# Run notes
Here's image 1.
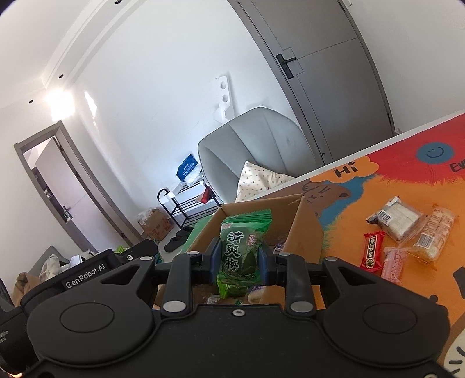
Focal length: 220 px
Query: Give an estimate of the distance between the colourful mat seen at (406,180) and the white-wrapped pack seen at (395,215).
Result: About 4.8 inches
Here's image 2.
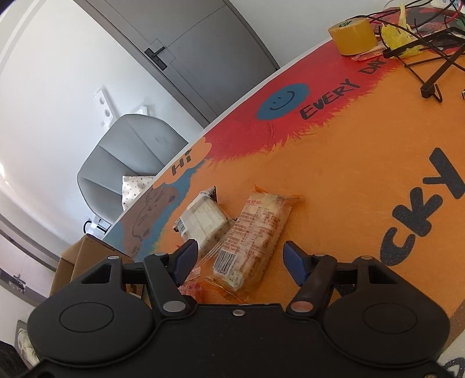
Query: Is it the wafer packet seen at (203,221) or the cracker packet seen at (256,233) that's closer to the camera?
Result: The cracker packet
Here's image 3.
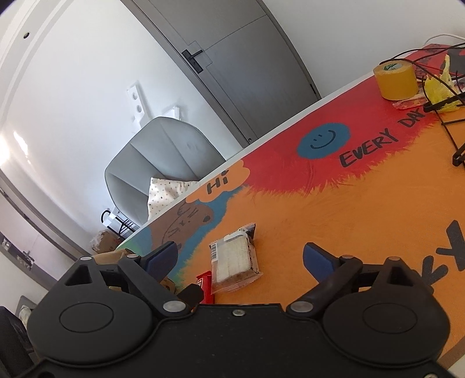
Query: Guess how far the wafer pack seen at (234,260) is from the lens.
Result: About 9.1 inches
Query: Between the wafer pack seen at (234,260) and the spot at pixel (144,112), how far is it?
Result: About 66.7 inches
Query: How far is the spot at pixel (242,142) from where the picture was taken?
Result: About 75.7 inches
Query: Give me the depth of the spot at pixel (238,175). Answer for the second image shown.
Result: About 10.5 inches
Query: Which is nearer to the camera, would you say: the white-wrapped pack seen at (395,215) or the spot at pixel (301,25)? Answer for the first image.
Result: The white-wrapped pack seen at (395,215)
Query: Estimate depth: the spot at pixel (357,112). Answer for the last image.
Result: About 12.4 inches
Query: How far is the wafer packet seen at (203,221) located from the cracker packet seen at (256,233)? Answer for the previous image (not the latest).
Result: About 2.6 inches
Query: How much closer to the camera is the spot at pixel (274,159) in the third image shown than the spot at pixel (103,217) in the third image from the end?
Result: 83.1 inches
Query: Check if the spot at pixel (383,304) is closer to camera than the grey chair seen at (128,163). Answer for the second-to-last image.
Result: Yes
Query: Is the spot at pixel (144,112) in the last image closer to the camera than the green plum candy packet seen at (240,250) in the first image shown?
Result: No
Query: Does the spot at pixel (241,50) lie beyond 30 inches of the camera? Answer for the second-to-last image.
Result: Yes
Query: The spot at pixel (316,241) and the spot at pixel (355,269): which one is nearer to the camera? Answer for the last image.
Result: The spot at pixel (355,269)
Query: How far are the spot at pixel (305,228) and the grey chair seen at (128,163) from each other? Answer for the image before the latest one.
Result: About 33.4 inches
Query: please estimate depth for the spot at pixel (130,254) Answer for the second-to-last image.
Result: About 13.0 inches
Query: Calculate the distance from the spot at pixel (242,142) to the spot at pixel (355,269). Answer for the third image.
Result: About 75.1 inches
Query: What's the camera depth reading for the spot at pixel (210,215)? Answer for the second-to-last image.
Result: About 8.3 inches
